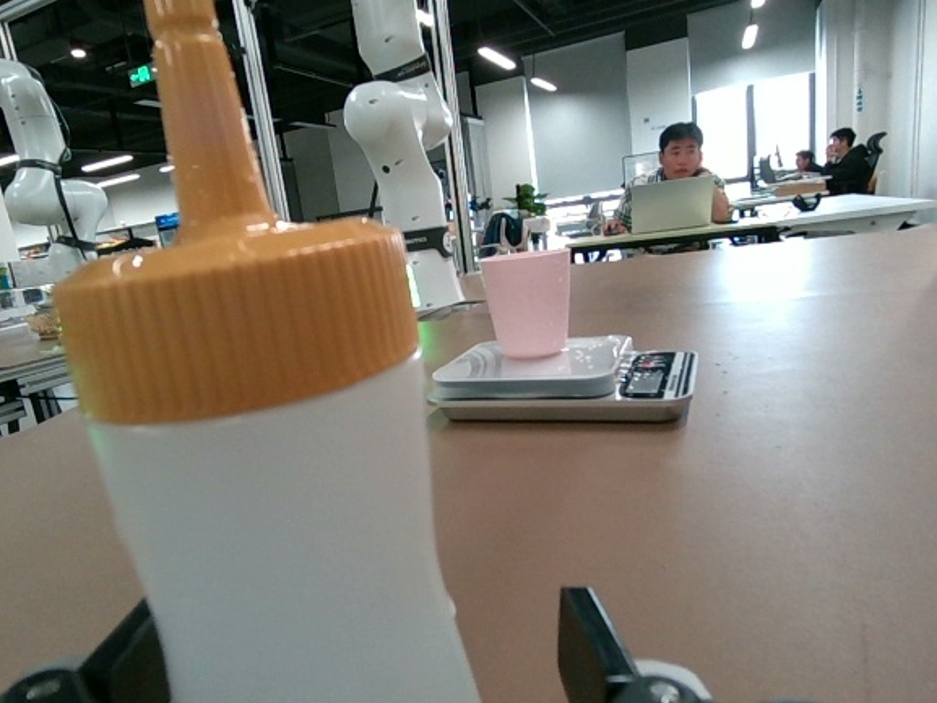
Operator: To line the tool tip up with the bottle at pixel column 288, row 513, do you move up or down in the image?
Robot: Up
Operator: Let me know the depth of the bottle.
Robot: Around 81 millimetres
